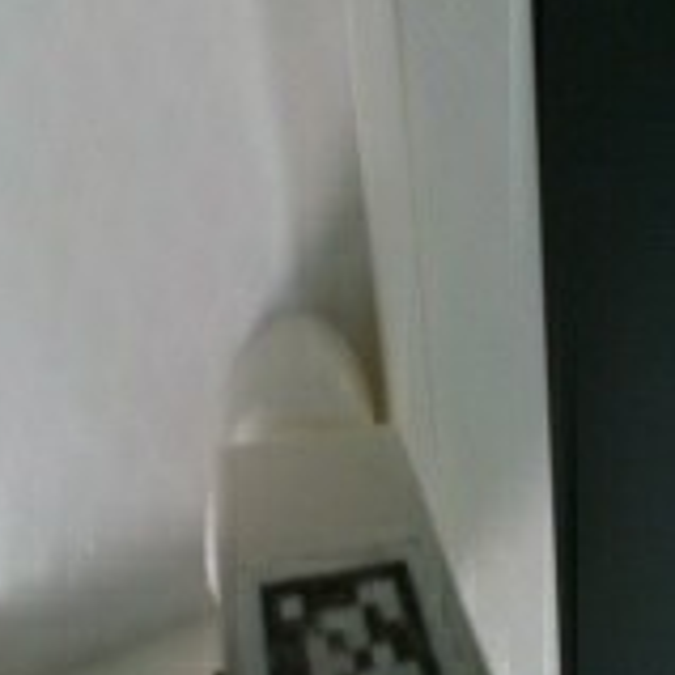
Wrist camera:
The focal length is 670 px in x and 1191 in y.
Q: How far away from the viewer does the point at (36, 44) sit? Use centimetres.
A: Roughly 12.4 cm from the viewpoint.
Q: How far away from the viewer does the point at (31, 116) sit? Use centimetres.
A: Roughly 12.6 cm from the viewpoint.
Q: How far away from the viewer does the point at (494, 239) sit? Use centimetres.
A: Roughly 11.0 cm from the viewpoint.
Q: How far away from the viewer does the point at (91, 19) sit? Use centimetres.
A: Roughly 12.4 cm from the viewpoint.
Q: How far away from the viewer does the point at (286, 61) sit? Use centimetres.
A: Roughly 12.7 cm from the viewpoint.
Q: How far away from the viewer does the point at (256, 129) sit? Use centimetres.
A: Roughly 12.9 cm from the viewpoint.
